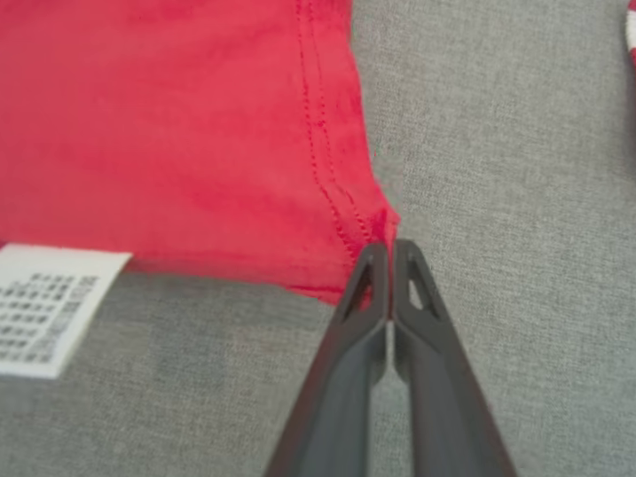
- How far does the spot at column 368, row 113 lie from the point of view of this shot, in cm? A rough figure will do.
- Estimated at 18 cm.
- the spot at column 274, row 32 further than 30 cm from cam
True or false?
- False.
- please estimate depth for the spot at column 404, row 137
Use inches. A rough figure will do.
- Its depth is about 7 in.
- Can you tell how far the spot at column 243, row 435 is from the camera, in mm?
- That's 165 mm.
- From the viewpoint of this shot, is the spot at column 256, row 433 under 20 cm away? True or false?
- True.
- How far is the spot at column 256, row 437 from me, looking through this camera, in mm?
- 164 mm from the camera.
